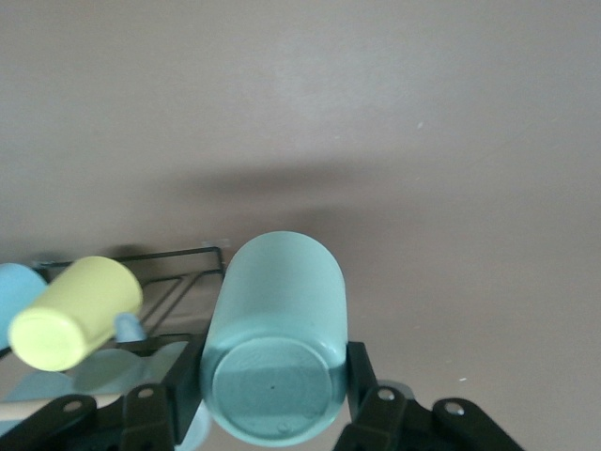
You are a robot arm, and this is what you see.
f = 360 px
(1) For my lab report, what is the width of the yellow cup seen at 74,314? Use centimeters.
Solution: 6.6 centimeters
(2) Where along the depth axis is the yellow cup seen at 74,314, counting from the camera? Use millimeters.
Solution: 282 millimeters
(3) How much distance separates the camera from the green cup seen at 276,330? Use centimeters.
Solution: 13.3 centimeters
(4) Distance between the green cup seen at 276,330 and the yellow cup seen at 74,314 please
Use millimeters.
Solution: 228 millimeters
